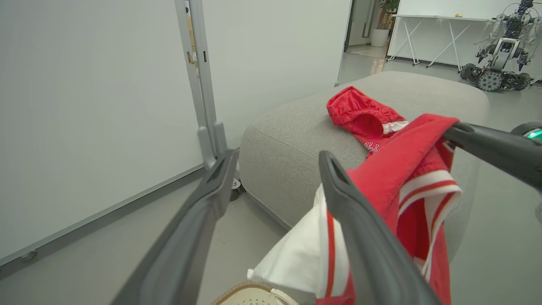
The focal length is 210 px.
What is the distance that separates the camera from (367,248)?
0.202 feet

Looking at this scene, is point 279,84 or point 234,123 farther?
point 279,84

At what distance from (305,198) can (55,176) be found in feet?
2.15

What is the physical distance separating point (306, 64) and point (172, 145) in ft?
2.55

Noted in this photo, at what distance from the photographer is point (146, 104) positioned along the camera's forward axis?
628 mm

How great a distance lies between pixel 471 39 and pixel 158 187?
4.12 m

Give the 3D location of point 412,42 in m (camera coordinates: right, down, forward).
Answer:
(2.300, -1.675, 3.303)

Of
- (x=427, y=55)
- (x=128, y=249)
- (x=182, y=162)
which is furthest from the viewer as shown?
(x=427, y=55)

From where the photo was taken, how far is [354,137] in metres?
0.48

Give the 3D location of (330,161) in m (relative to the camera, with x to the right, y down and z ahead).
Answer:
(0.028, 0.007, 0.099)

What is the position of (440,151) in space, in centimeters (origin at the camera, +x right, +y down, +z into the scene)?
(12.2, 0.4, 14.7)

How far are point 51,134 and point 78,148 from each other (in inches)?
2.66

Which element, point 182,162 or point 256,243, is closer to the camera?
point 256,243

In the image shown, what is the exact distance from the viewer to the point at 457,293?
0.51 m

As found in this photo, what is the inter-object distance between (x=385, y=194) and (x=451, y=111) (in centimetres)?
71.5

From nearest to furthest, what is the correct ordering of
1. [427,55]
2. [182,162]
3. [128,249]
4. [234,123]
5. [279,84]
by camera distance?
1. [128,249]
2. [182,162]
3. [234,123]
4. [279,84]
5. [427,55]

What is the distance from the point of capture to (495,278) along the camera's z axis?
54.0 cm

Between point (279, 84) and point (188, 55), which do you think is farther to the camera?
point (279, 84)

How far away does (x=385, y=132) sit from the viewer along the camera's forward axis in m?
0.42

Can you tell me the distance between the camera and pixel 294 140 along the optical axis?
51.4cm

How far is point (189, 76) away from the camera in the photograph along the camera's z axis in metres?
0.69

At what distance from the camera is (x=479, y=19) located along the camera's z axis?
2532 millimetres

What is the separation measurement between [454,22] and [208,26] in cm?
380.1
